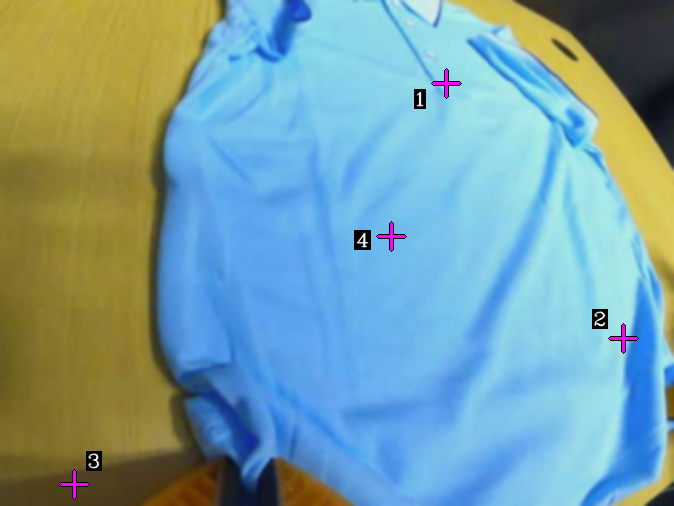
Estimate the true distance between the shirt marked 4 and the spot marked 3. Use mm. 179
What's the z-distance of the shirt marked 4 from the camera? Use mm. 224
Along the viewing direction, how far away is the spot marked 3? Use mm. 113
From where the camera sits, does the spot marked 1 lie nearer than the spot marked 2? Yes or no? no
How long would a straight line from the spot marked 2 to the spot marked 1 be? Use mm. 251
